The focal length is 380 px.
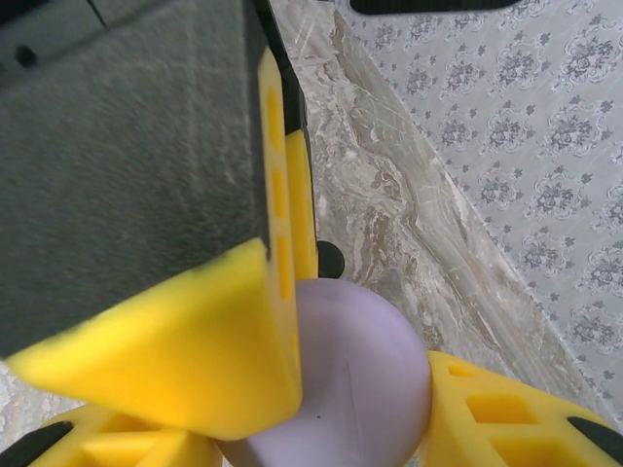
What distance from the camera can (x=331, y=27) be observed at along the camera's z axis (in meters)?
0.704

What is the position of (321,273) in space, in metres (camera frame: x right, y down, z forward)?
(0.010, 0.043, 0.410)

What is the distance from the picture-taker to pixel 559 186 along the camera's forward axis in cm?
50.5

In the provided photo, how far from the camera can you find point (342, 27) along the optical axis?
720 mm

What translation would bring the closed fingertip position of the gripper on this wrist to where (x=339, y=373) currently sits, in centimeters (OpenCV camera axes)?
(0.4, -0.9, -2.1)

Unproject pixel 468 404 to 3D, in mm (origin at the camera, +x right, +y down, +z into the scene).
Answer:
(29, 32, 70)

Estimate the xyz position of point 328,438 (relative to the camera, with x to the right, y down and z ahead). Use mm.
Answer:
(3, 38, 71)

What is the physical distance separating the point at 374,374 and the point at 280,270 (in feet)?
0.097

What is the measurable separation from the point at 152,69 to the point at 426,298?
0.463m

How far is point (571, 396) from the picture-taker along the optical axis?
0.483 m

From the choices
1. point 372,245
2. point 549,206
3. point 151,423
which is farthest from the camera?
point 549,206

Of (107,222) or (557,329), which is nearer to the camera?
(107,222)

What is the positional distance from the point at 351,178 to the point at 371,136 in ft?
0.337

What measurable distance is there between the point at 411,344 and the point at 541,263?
22.19 inches

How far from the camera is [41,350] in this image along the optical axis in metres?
0.053

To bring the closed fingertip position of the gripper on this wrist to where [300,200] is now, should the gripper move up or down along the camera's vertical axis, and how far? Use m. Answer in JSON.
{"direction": "up", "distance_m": 0.045}

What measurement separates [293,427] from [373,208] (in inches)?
17.94

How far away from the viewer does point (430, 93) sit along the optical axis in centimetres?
63.6

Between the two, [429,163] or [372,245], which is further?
[429,163]

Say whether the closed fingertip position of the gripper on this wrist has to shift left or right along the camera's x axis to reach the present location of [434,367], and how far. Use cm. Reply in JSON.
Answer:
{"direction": "right", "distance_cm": 2.6}

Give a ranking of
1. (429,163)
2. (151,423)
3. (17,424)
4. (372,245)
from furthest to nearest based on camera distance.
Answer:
(429,163)
(372,245)
(17,424)
(151,423)

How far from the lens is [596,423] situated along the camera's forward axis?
60 mm

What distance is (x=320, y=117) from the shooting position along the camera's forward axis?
0.565 meters

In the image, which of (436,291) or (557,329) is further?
(557,329)

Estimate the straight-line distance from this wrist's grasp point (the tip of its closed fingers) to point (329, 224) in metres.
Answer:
0.381

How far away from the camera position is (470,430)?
5.9 cm

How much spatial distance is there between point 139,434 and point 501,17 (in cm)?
63.3
